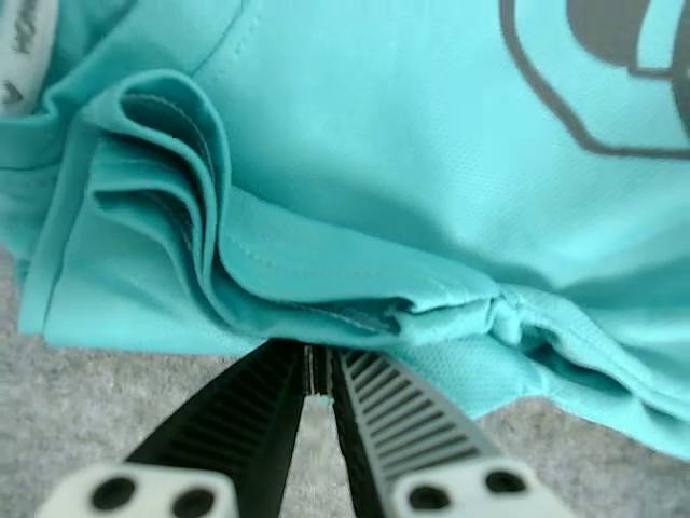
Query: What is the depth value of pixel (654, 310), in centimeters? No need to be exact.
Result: 13
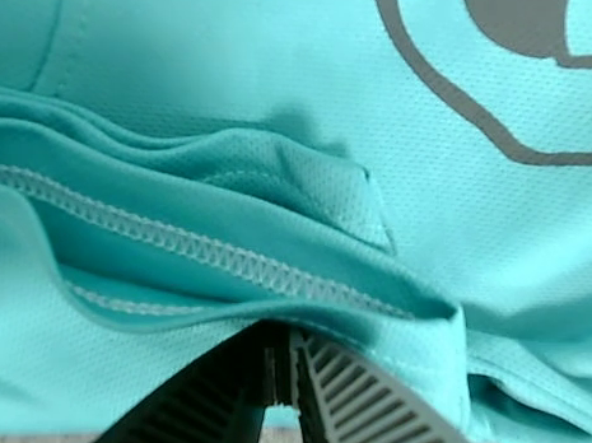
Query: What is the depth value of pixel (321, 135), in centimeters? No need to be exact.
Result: 12
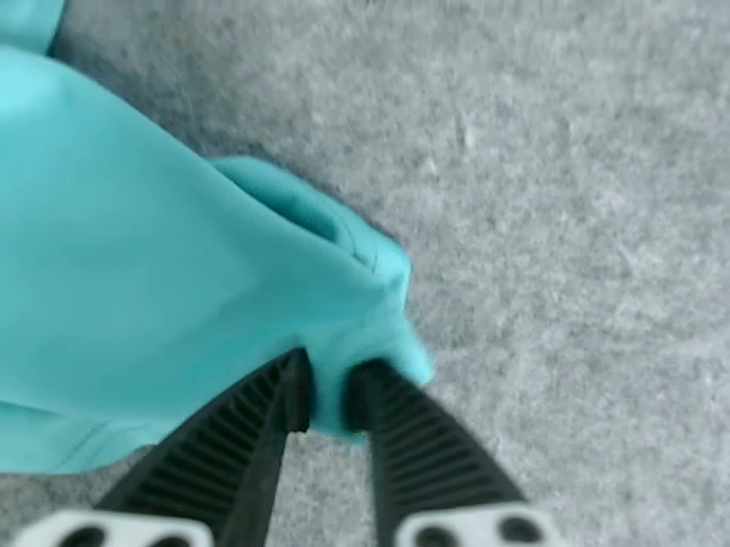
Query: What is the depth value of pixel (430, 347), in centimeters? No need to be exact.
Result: 16
